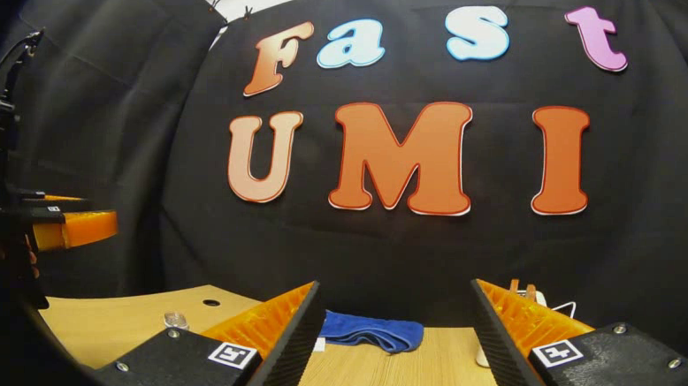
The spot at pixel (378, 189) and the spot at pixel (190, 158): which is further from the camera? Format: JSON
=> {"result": "spot at pixel (190, 158)"}
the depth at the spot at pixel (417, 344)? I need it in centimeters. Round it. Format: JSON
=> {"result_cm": 52}
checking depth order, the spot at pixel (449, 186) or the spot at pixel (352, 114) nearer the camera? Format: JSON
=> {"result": "spot at pixel (449, 186)"}
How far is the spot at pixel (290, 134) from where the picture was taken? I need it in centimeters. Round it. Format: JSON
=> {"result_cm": 74}
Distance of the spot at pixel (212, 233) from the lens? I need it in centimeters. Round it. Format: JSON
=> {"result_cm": 84}
